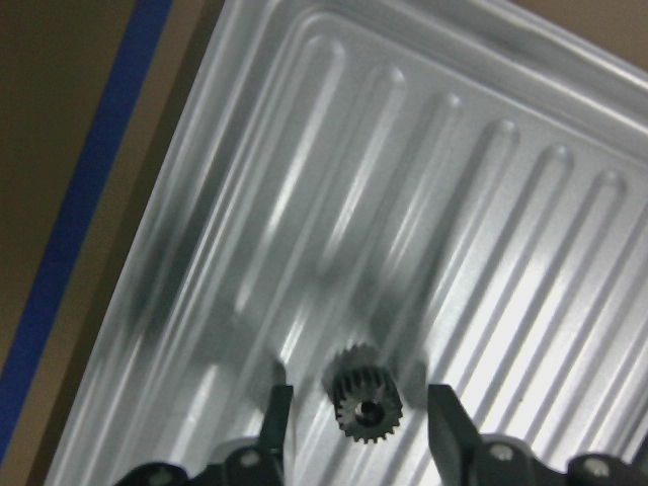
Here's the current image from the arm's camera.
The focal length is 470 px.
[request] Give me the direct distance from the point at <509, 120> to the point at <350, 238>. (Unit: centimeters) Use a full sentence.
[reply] The Euclidean distance from the point at <509, 120> to the point at <350, 238> measures 6.4 centimeters.
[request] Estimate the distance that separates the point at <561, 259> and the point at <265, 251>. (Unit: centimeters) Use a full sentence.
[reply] The distance separating the point at <561, 259> and the point at <265, 251> is roughly 10.0 centimeters.
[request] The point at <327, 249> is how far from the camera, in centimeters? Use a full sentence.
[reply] The distance between the lens and the point at <327, 249> is 15.4 centimeters.
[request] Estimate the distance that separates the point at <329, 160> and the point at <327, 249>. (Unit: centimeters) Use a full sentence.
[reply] Measured in 3D, the distance from the point at <329, 160> to the point at <327, 249> is 2.9 centimeters.
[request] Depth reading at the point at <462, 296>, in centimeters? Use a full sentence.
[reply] The distance between the lens and the point at <462, 296> is 16.0 centimeters.
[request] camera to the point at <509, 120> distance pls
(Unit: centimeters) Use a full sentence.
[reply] Along the camera's viewing axis, the point at <509, 120> is 15.2 centimeters out.
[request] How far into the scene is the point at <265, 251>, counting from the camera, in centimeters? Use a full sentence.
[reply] Relative to the camera, the point at <265, 251> sits at a depth of 15.3 centimeters.
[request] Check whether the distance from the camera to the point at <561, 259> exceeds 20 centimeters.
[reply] nope
